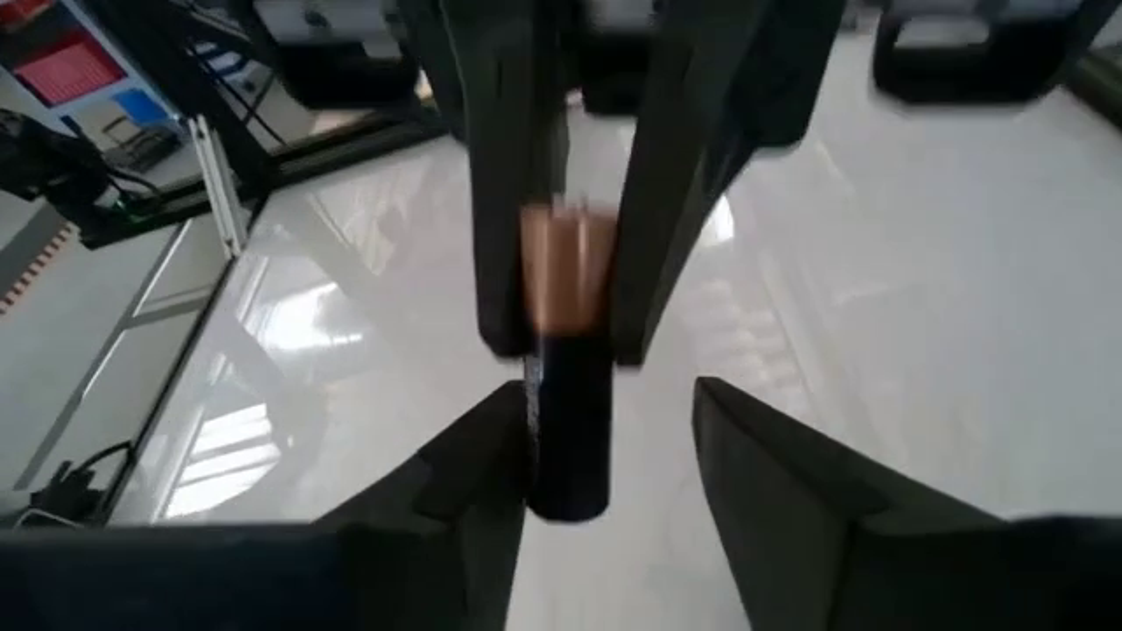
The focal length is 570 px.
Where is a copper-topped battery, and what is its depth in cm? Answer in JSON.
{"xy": [567, 233], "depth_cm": 7.8}
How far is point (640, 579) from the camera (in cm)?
27.5
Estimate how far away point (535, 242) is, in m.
0.080
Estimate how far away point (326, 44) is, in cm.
13.9
